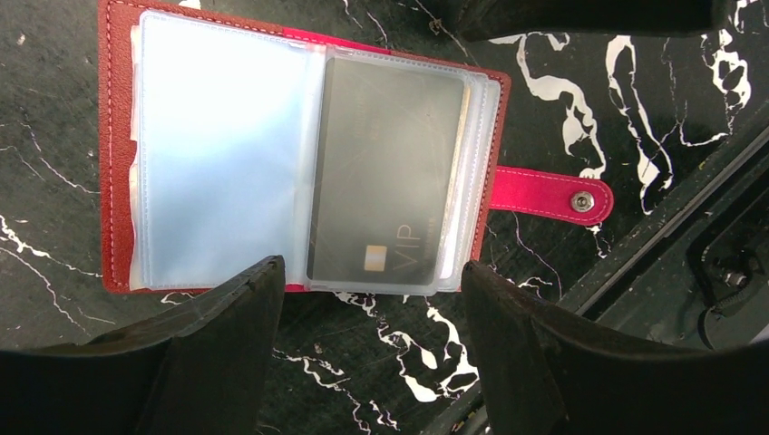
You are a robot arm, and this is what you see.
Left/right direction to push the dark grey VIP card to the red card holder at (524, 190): right.
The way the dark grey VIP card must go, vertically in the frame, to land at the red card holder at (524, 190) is down.
